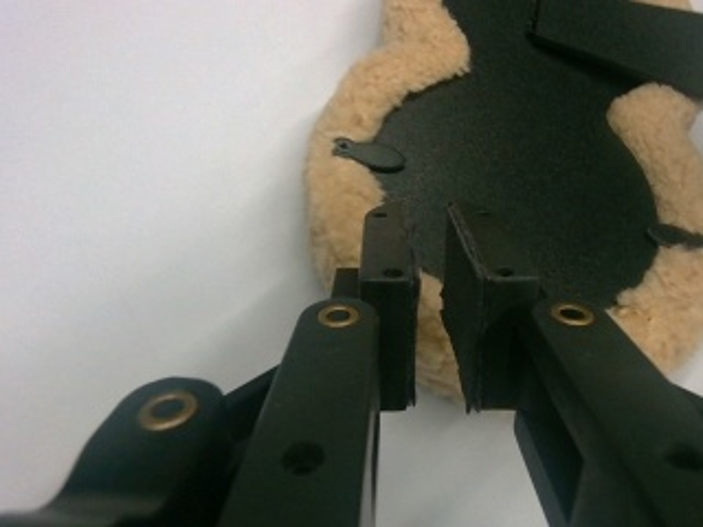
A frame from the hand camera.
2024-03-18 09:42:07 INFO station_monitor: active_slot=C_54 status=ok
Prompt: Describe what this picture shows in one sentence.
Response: A black gripper reaches over a flat black panel with a fluffy tan, wavy border and small dark clips, lying on a white surface.

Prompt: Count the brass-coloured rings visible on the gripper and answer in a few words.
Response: Three brass-coloured rings

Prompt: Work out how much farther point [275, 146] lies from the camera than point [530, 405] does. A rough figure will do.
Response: Around 10 centimeters, I think.

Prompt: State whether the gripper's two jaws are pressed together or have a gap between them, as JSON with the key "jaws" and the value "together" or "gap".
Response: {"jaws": "gap"}

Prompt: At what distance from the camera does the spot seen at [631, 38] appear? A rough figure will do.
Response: 18 centimeters.

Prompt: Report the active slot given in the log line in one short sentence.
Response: The active slot is C_54.

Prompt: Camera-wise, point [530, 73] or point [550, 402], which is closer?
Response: Point [550, 402] is the nearer one.

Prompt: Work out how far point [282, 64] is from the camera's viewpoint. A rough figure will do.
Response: 20 centimeters from the camera.

